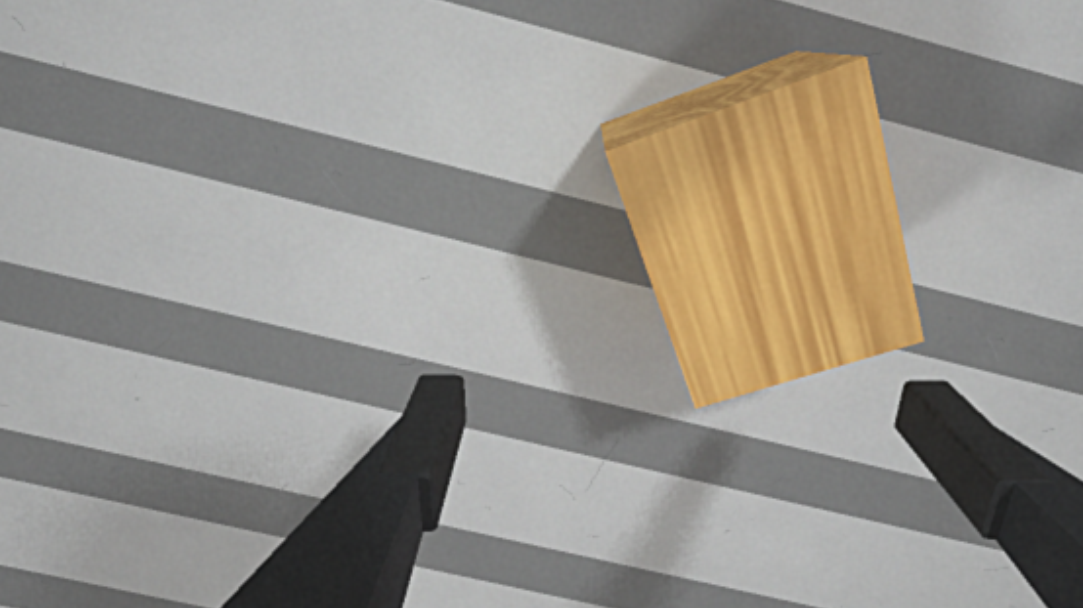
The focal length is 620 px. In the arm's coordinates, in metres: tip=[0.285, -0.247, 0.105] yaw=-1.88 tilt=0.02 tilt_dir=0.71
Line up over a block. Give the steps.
Block: pixel (769, 223)
Where the gripper would land: (654, 299)
Offset right in the picture ≈ 0.014 m
Offset up in the picture ≈ 0.029 m
Picture right, in the arm's axes = (cos(yaw), sin(yaw)) = (cos(-1.88), sin(-1.88)) = (-0.304, -0.953)
Picture up, in the arm's axes = (-sin(yaw), cos(yaw)) = (0.953, -0.304)
Move = offset right * picture right + offset up * picture up = 0.014 * (-0.304, -0.953) + 0.029 * (0.953, -0.304) = (0.023, -0.022) m
New position = tip + move = (0.285, -0.247) + (0.023, -0.022) = (0.308, -0.269) m
Length of the move = sqrt(0.023^2 + (-0.022)^2) = 0.032 m
Lined up before moving (within 0.02 m)? 0.032 >= 0.02, so no
